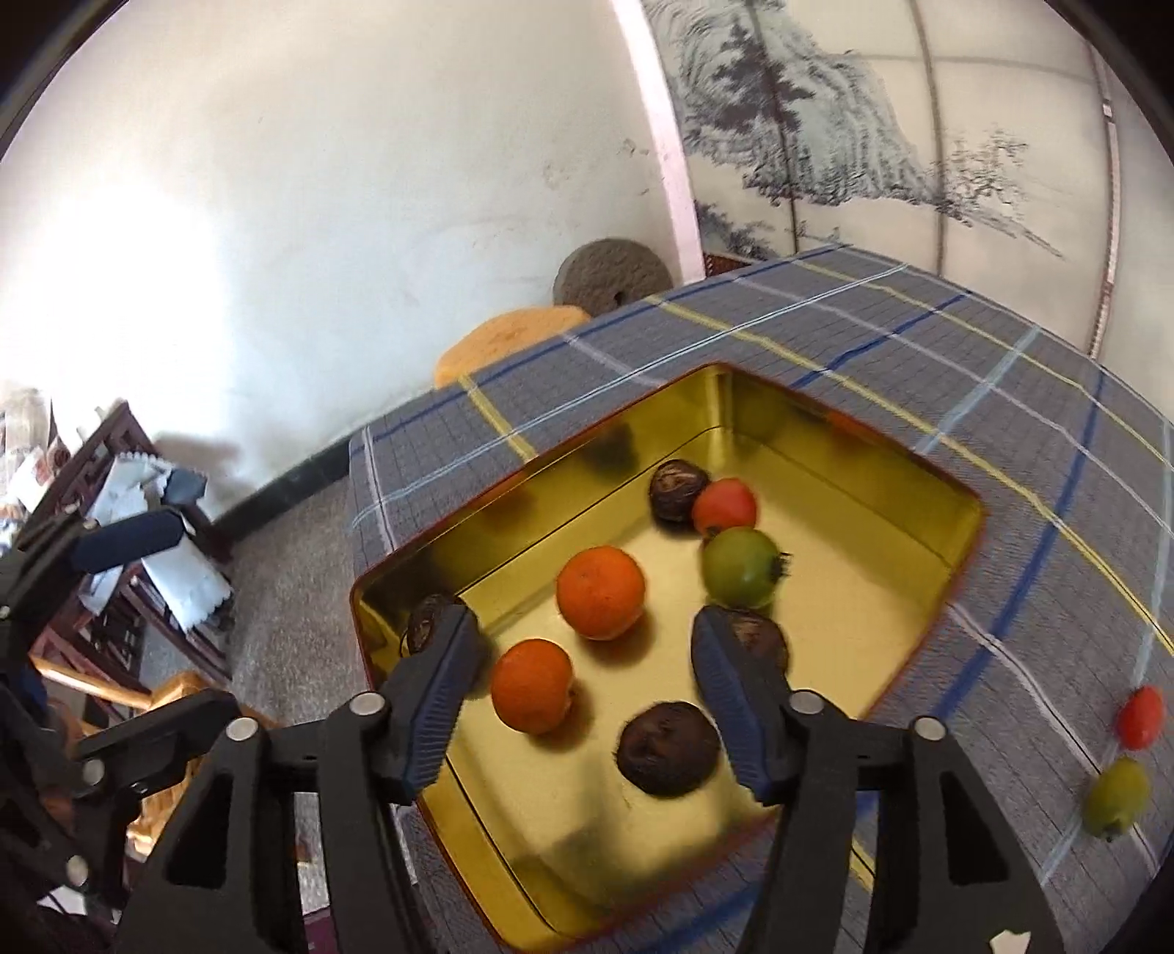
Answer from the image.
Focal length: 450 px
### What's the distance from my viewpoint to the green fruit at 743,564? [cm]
17.0 centimetres

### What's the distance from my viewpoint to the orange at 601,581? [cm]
17.9 centimetres

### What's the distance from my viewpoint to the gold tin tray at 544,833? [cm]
13.9 centimetres

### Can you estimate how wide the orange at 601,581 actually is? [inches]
1.5 inches

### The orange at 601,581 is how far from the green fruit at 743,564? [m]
0.057 metres

